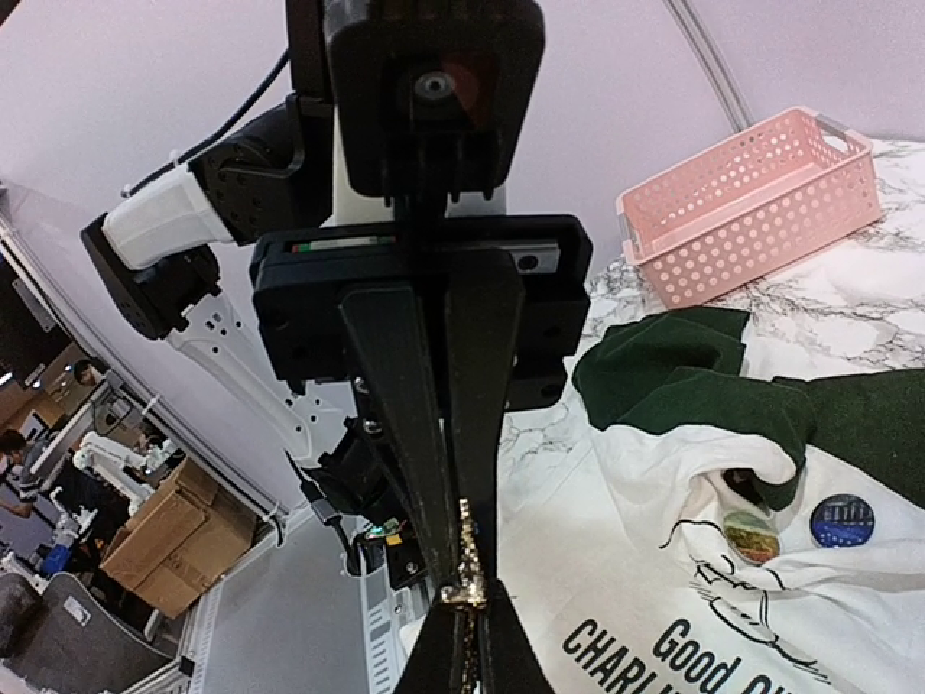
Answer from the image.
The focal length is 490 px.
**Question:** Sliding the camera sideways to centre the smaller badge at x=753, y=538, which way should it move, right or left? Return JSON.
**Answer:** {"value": "right"}

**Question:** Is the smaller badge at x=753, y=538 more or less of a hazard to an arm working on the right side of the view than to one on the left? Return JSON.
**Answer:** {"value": "more"}

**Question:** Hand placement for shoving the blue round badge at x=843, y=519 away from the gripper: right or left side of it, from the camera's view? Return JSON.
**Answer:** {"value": "left"}

